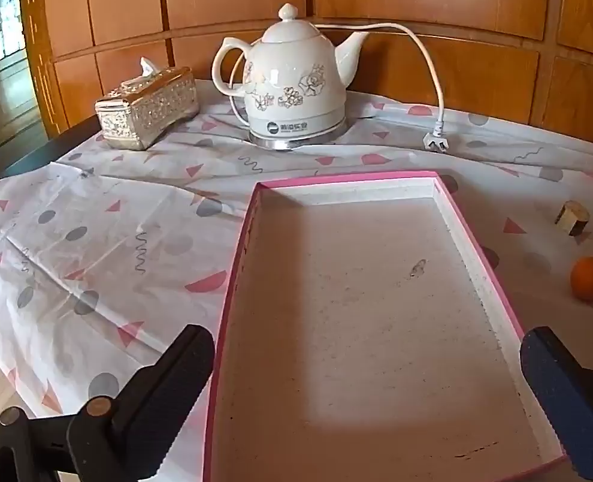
Tell me the distance between the point at (x=293, y=300) and the point at (x=533, y=317). (Unit: centimeters)
Answer: around 18.8 cm
camera to the point at (x=114, y=234) longer than camera to the point at (x=245, y=273)?
Answer: yep
How far off is the point at (x=236, y=236) from whoever took this picture in centimeters?
Answer: around 35.9 cm
For this image, determine the depth of the point at (x=402, y=129). (Unit: centimeters)
Answer: around 51.5 cm
Guess how far the point at (x=280, y=457) is from the lens. (Unit: centimeters)
Answer: around 18.7 cm
